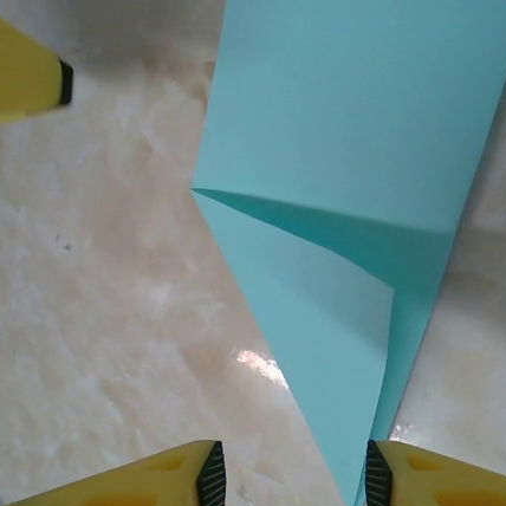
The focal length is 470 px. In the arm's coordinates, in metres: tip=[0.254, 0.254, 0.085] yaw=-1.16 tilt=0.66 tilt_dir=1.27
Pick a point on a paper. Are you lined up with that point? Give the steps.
Paper: pixel (352, 106)
Spot straight below the gripper: (406, 384)
Offset right in the picture ≈ -0.018 m
Offset up in the picture ≈ 0.096 m
Picture right, in the arm's axes = (cos(yaw), sin(yaw)) = (cos(-1.16), sin(-1.16)) = (0.399, -0.917)
Picture up, in the arm's axes = (-sin(yaw), cos(yaw)) = (0.917, 0.399)
Move = offset right * picture right + offset up * picture up = -0.018 * (0.399, -0.917) + 0.096 * (0.917, 0.399) = (0.081, 0.055) m
Goal = tip + move = (0.254, 0.254) + (0.081, 0.055) = (0.335, 0.309) m
Distance to move = sqrt(0.081^2 + 0.055^2) = 0.098 m
Lined up (within 0.02 m)? 0.098 >= 0.02, so no
